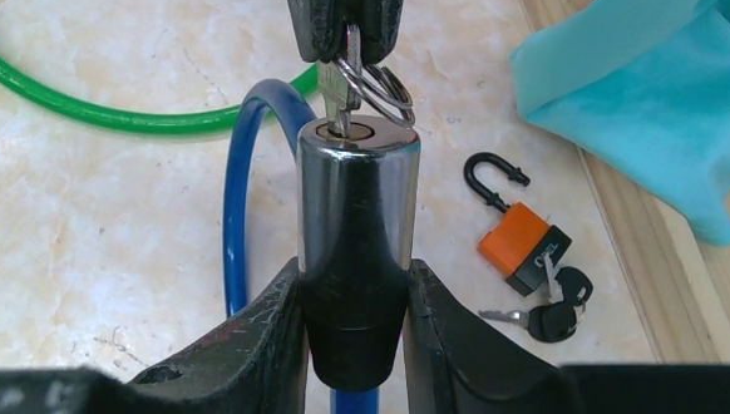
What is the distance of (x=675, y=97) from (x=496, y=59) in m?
0.12

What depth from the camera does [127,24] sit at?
13.93 inches

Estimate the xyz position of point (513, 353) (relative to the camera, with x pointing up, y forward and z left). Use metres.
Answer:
(-0.023, 0.084, -0.023)

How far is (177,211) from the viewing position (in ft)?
1.05

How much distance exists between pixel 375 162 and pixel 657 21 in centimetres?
22.0

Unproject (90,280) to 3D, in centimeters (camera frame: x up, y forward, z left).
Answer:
(-4.0, 30.0, 15.0)

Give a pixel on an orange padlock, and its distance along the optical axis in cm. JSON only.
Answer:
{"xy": [519, 241], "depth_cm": 32.7}

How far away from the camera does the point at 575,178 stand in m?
0.37

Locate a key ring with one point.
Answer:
[384,90]

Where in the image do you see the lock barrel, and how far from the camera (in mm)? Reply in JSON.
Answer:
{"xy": [356, 206], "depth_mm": 101}

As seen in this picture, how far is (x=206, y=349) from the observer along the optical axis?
8.7 cm

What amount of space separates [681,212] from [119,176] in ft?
1.08

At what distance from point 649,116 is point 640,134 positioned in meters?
0.01

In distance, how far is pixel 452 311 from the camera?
4.09 inches

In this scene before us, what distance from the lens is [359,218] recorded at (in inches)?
4.03

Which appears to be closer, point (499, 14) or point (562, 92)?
point (562, 92)

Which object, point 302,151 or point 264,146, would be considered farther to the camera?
point 264,146

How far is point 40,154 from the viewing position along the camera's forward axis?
0.32 m

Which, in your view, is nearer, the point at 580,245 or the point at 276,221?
the point at 276,221

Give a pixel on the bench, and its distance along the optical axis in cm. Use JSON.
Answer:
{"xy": [95, 256], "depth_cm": 30.4}

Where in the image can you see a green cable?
(95, 108)

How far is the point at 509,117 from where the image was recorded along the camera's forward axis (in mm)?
379

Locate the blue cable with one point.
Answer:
[236,193]
